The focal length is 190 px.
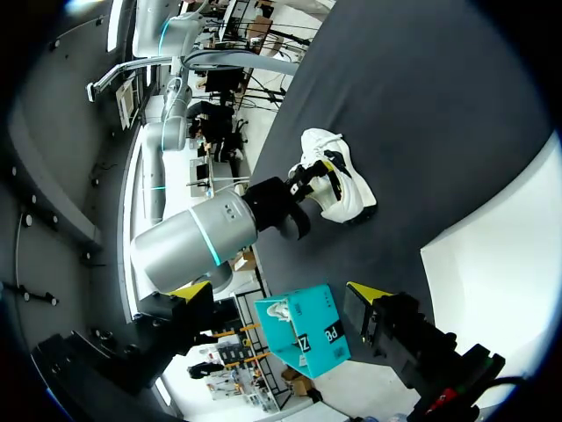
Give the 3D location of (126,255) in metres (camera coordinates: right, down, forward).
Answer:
(-2.582, 0.670, 2.280)

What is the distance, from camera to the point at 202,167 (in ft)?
11.606

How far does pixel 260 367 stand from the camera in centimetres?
214.6

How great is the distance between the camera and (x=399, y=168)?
0.305 meters

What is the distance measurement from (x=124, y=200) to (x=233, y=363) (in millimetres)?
3313

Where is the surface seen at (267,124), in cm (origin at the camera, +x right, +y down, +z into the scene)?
(-17.7, -135.4, 252.3)

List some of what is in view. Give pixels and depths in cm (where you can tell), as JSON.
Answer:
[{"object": "teal shoebox", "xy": [307, 330], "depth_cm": 45.8}, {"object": "shoe", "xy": [338, 175], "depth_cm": 37.8}, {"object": "white box", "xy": [500, 255]}]

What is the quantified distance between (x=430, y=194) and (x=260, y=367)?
3.106 meters

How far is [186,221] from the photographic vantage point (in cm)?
22.6

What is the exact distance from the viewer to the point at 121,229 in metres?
2.339

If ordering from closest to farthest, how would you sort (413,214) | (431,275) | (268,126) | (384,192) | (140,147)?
1. (431,275)
2. (413,214)
3. (384,192)
4. (268,126)
5. (140,147)

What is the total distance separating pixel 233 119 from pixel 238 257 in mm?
3351

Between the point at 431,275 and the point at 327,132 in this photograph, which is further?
the point at 327,132

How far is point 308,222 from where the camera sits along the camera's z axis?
0.322 meters

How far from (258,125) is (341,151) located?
9.158ft

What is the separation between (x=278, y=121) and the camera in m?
0.702

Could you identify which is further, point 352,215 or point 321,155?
point 321,155

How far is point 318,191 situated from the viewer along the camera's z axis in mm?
413
